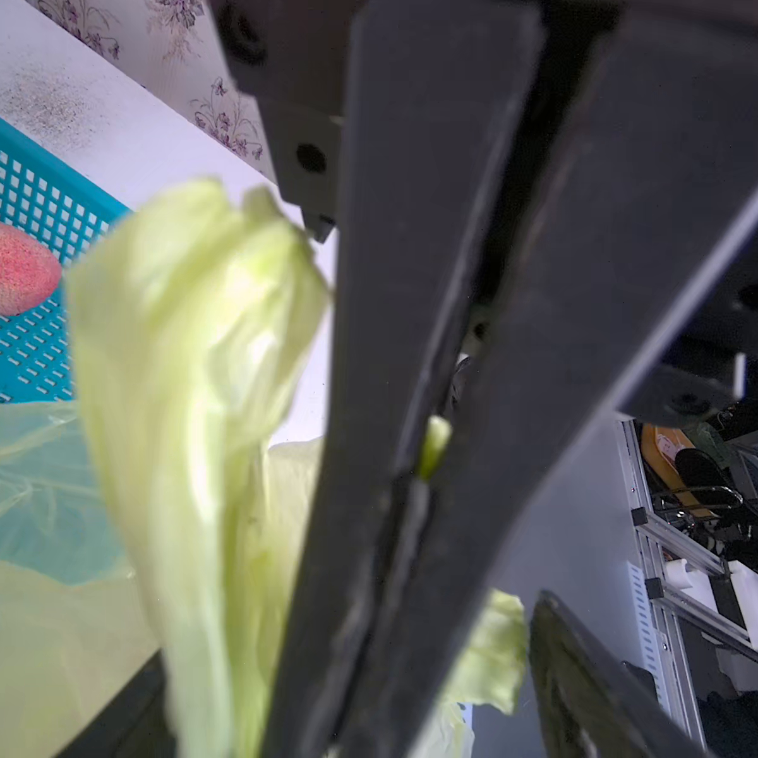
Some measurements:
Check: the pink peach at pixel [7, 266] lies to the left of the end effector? Yes
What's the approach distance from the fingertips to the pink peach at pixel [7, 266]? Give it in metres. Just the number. 0.271
